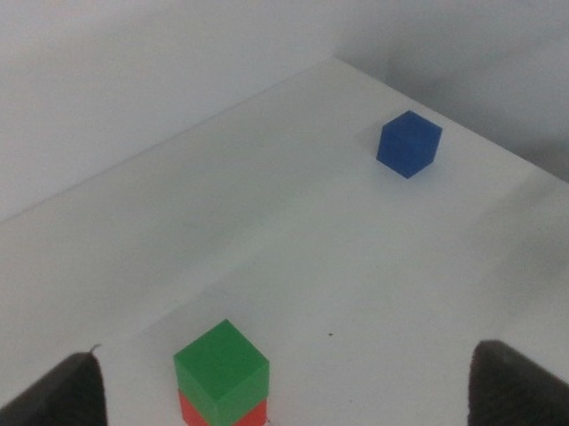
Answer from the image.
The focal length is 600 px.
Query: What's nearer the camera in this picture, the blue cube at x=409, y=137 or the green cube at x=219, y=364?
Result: the green cube
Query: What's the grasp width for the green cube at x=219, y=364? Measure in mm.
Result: 65 mm
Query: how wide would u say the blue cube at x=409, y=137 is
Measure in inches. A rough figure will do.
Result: 3 in
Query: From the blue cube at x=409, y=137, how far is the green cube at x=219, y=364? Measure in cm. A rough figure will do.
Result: 38 cm
